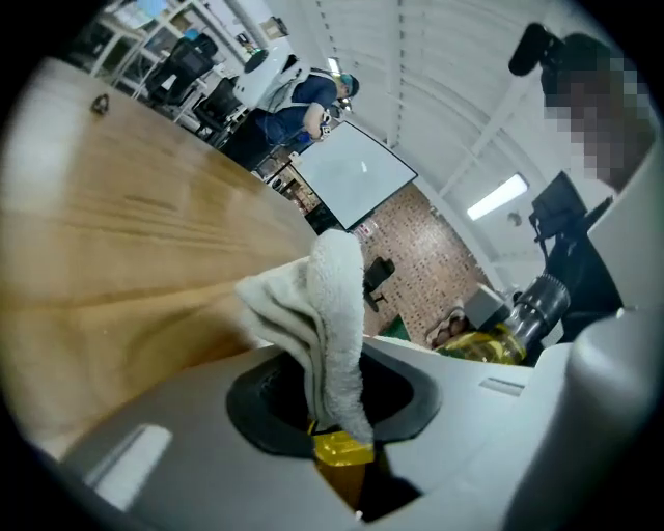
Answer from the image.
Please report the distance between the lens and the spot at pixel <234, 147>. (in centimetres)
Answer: 82 cm
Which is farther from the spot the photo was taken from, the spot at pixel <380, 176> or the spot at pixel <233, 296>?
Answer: the spot at pixel <380, 176>
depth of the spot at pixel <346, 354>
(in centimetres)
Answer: 8 cm
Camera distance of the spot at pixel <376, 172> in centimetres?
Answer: 140 cm
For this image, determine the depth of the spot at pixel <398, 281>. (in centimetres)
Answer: 280 cm
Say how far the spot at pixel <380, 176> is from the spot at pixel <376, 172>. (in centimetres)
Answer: 7 cm
